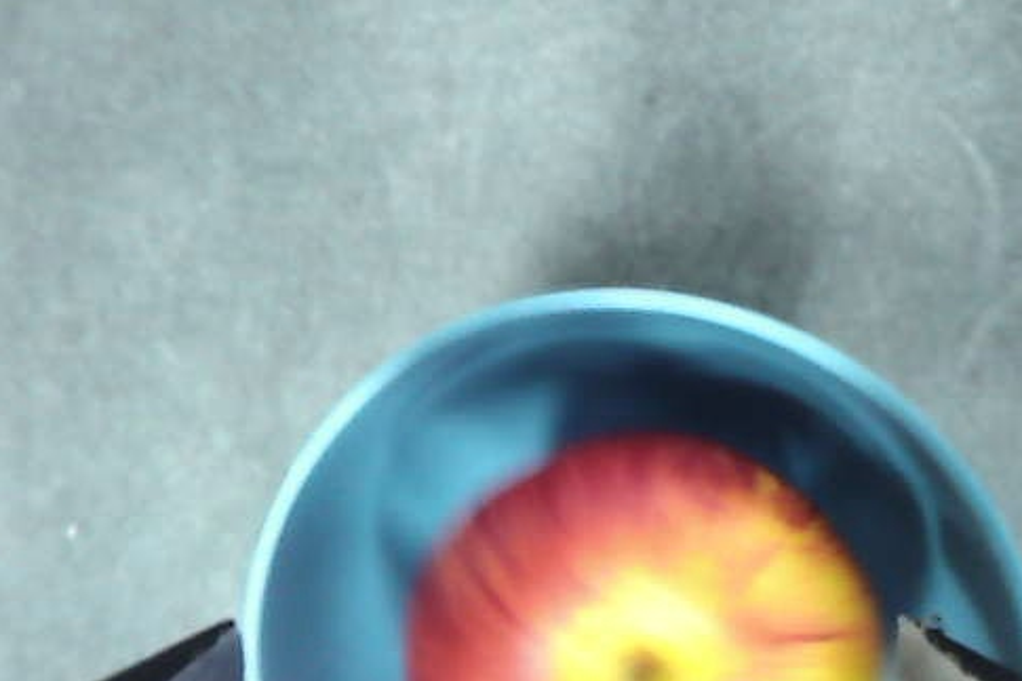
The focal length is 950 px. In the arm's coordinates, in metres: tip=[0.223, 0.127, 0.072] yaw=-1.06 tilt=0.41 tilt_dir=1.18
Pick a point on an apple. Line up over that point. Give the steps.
Apple: pixel (647, 675)
Going straight down, the gripper lands at: (582, 646)
Offset right in the image ≈ 0.009 m
Offset up in the image ≈ -0.003 m
Image right, in the arm's axes = (cos(yaw), sin(yaw)) = (cos(-1.06), sin(-1.06)) = (0.489, -0.872)
Image up, in the arm's axes = (-sin(yaw), cos(yaw)) = (0.872, 0.489)
Move = offset right × image right + offset up × image up = 0.009 × (0.489, -0.872) + (-0.003) × (0.872, 0.489) = (0.002, -0.009) m
Goal = tip + move = (0.223, 0.127) + (0.002, -0.009) = (0.225, 0.118) m
Distance to move = √(0.002² + (-0.009)²) = 0.009 m
Already lined up (within 0.02 m)? 0.009 < 0.02, so yes
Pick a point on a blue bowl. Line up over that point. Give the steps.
Blue bowl: pixel (327, 593)
Going straight down, the gripper lands at: (582, 646)
Offset right in the image ≈ -0.052 m
Offset up in the image ≈ 0.001 m
Image right, in the arm's axes = (cos(yaw), sin(yaw)) = (cos(-1.06), sin(-1.06)) = (0.489, -0.872)
Image up, in the arm's axes = (-sin(yaw), cos(yaw)) = (0.872, 0.489)
Move = offset right × image right + offset up × image up = -0.052 × (0.489, -0.872) + 0.001 × (0.872, 0.489) = (-0.025, 0.046) m
Goal = tip + move = (0.223, 0.127) + (-0.025, 0.046) = (0.198, 0.173) m
Distance to move = √((-0.025)² + 0.046²) = 0.052 m
Already lined up (within 0.02 m)? 0.052 ≥ 0.02, so no
